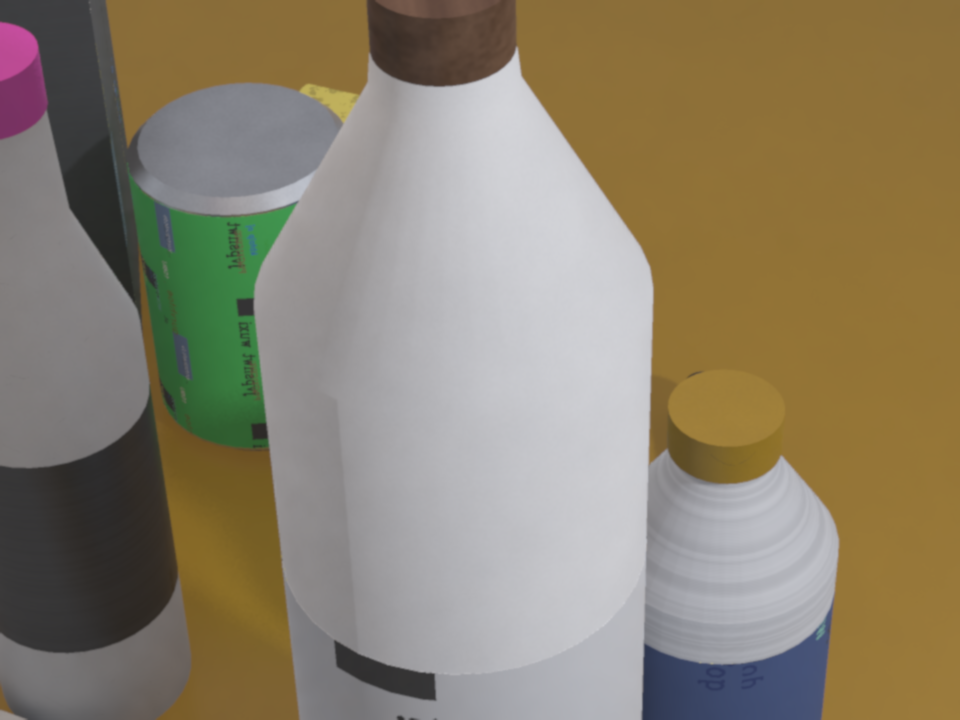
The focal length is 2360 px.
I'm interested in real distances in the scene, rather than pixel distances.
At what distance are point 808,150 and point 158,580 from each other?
37.2 centimetres

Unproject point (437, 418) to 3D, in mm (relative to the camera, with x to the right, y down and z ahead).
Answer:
(-9, 12, 486)

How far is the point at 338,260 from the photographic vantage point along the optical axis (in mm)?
489

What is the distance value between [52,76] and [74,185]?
45 millimetres

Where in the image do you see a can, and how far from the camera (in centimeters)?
[218,240], 76.2 centimeters

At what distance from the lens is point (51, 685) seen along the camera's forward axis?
71.1 centimetres

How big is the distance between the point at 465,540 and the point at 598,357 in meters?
0.050

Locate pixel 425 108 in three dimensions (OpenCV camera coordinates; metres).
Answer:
(-0.011, -0.050, 0.471)

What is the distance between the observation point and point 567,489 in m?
0.509

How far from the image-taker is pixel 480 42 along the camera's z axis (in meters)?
0.464

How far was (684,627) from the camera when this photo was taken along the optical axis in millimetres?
615

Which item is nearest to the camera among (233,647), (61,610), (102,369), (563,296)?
(563,296)

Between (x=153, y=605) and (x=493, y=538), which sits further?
(x=153, y=605)

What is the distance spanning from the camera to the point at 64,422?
64.5cm

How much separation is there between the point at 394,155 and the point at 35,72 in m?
0.159

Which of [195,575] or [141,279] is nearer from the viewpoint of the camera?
[195,575]

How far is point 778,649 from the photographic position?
2.042 ft

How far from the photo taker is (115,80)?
88.0cm
